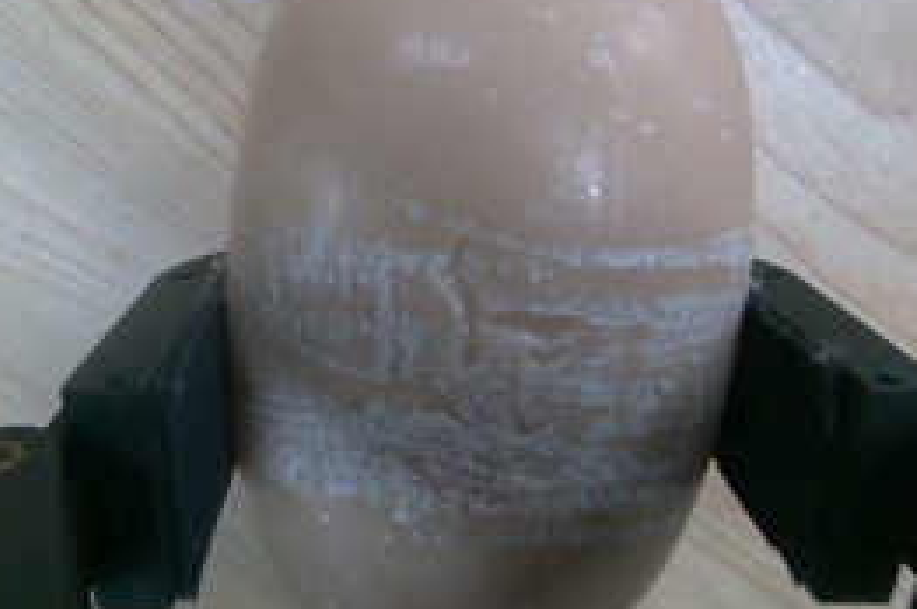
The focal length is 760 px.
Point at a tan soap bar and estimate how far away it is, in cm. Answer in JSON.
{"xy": [491, 243], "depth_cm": 6.7}
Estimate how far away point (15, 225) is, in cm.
12.2
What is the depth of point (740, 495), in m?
0.09
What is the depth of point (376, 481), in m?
0.08
